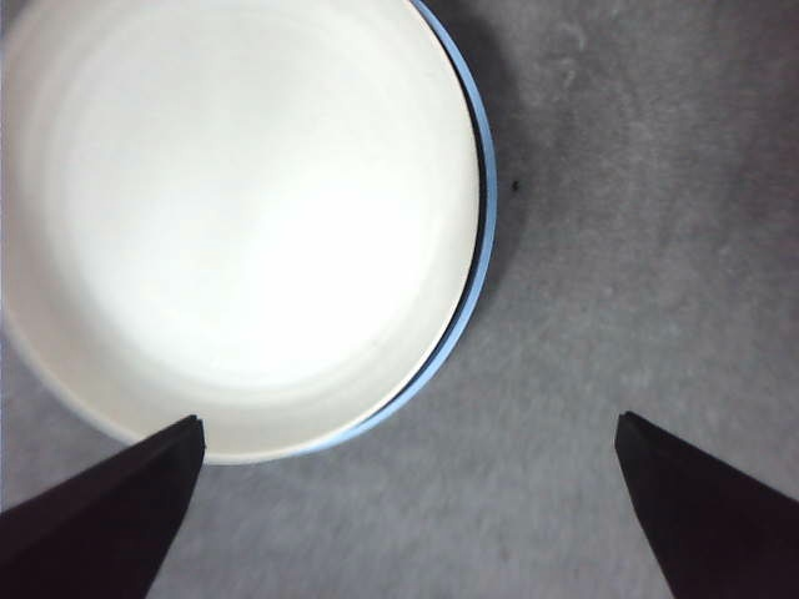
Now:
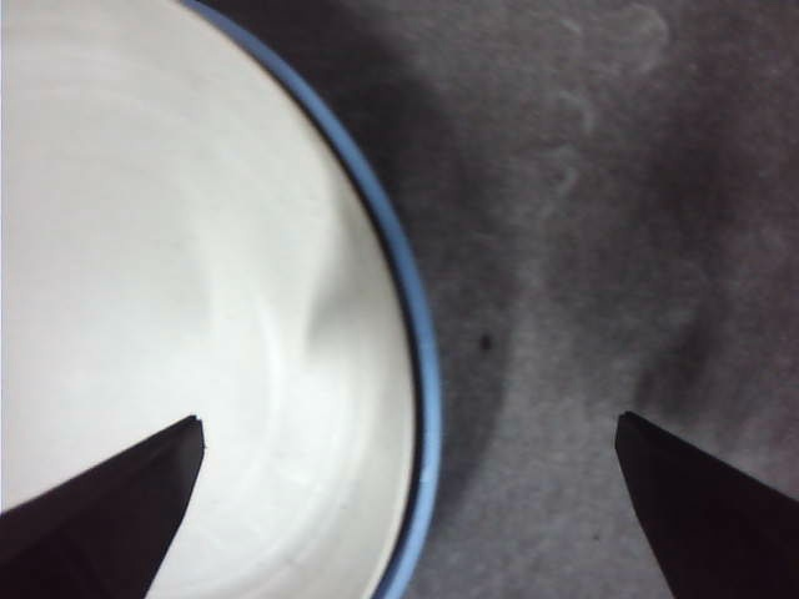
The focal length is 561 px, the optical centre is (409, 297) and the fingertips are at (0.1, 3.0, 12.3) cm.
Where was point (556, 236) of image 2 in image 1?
[561, 113]
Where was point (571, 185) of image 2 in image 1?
[571, 81]
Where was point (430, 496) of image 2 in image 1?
[480, 274]
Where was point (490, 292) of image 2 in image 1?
[518, 151]
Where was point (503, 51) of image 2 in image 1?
[531, 2]
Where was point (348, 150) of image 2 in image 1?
[448, 42]
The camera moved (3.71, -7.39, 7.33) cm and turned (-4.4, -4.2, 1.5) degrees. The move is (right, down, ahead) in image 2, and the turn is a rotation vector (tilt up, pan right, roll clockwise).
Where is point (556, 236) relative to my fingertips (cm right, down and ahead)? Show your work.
In image 1: (561, 113)
Lens distortion: small
With the camera's turn undone = (561, 113) rotated by (4.4, 4.2, -1.5) degrees = (606, 54)
Disparity in y = 54 - 236 = -182 px
Pixels from centre = 54 - 297 = -243 px
Depth = (focal length * move down - pixels from centre * move ahead) / disparity = (561 * (-7.39) - (-243) * 7.33) / (-182) = (-4145.79 - (-1781.19)) / (-182) = -2364.6 / (-182) = 13.0 cm
Right of the camera = (x - centre x) * depth / focal length = (556 - 409) * 13.0 / 561 = 3.4 cm
Down from the camera = (y - centre y) * depth / focal length = (236 - 297) * 13.0 / 561 = -1.4 cm
Offset = (right, down, depth) - fingertips = (3.4, -1.4, 13.0) - (0.1, 3.0, 12.3) = (3.3, -4.4, 0.7) cm
Is that point where the fingertips would close? no
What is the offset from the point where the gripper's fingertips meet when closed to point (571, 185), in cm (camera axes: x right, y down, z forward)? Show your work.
In image 1: (571, 81)
Lens distortion: small
With the camera's turn undone = (571, 81) rotated by (4.4, 4.2, -1.5) degrees = (616, 19)
Disparity in y = 19 - 185 = -166 px
Pixels from centre = 19 - 297 = -278 px
Depth = (focal length * move down - pixels from centre * move ahead) / disparity = (561 * (-7.39) - (-278) * 7.33) / (-166) = (-4145.79 - (-2037.74)) / (-166) = -2108.05 / (-166) = 12.7 cm
Right of the camera = (x - centre x) * depth / focal length = (571 - 409) * 12.7 / 561 = 3.7 cm
Down from the camera = (y - centre y) * depth / focal length = (185 - 297) * 12.7 / 561 = -2.5 cm
Offset = (right, down, depth) - fingertips = (3.7, -2.5, 12.7) - (0.1, 3.0, 12.3) = (3.6, -5.5, 0.4) cm
Is that point where the fingertips would close? no
